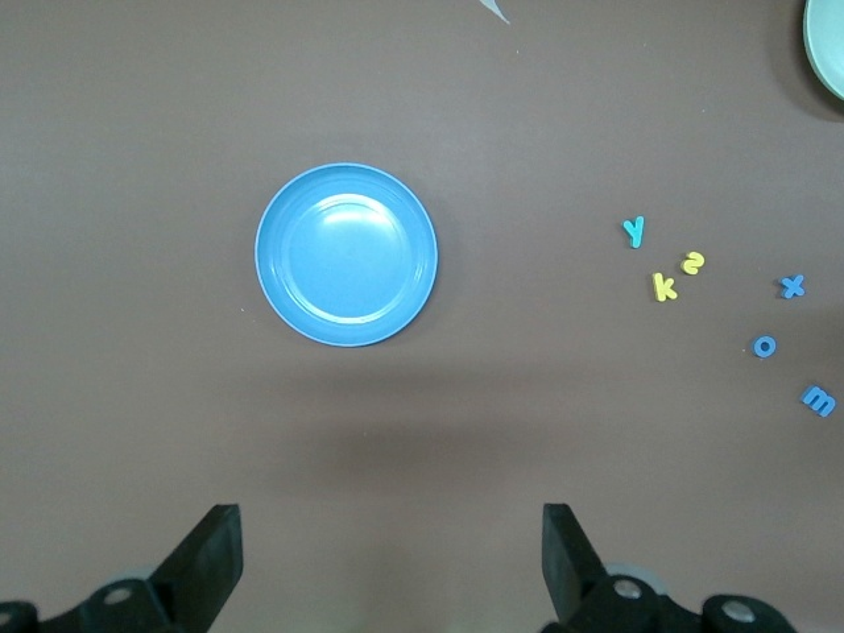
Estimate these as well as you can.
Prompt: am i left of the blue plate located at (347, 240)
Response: No.

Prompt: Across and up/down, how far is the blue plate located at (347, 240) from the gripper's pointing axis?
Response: 3.1 inches to the left, then 4.6 inches up.

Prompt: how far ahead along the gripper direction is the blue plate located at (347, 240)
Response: 16.4 inches.

